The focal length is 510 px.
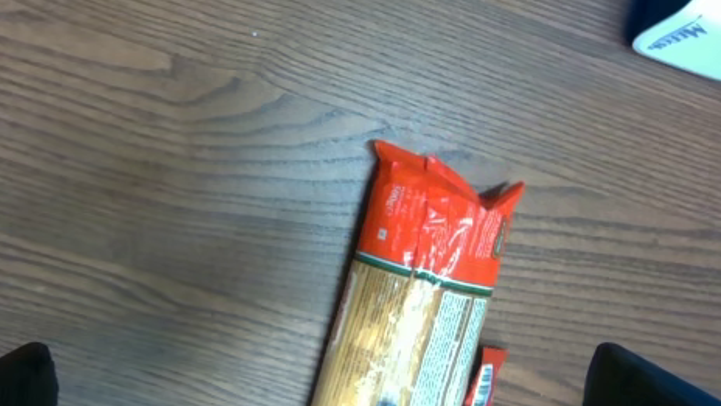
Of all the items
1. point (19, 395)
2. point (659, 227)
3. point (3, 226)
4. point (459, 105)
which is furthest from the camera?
point (659, 227)

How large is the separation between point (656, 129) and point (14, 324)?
410 mm

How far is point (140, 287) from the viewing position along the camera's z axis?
27.8 centimetres

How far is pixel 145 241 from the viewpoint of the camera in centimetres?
27.7

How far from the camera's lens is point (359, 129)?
0.991ft

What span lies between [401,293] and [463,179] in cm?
8.7

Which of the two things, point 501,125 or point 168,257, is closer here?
point 168,257

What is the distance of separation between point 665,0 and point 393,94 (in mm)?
168

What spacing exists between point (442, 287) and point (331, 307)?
0.069 meters

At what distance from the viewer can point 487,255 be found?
0.932ft

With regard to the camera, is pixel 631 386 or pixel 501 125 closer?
pixel 631 386

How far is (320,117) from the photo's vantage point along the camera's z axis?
29.7 centimetres

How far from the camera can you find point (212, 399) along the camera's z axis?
0.290 metres

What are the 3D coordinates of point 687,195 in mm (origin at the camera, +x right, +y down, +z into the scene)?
(215, -5, 353)

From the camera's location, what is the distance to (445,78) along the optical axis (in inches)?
12.30

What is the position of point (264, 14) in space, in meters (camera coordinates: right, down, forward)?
(-0.056, -0.109, 0.287)

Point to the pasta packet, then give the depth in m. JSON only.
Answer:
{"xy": [412, 333], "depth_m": 0.276}

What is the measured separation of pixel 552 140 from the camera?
1.082ft
